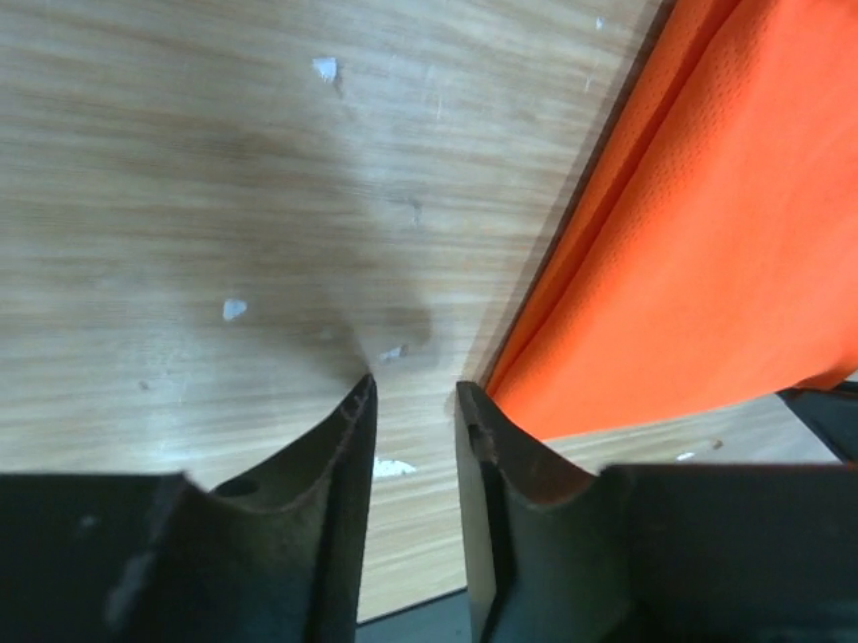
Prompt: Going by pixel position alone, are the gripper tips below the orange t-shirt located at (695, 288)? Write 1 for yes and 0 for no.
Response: 1

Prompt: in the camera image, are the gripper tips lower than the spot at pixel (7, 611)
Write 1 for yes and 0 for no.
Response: 0

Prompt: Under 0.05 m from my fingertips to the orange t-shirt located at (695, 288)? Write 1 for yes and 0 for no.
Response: 0

